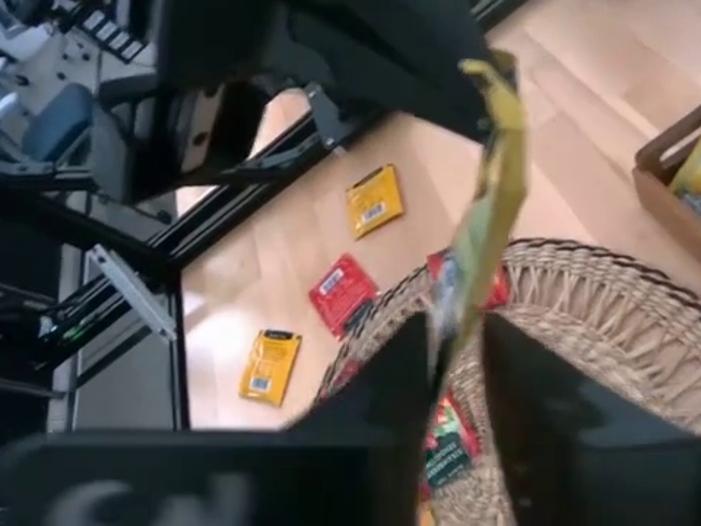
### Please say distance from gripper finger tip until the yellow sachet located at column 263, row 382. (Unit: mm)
438 millimeters

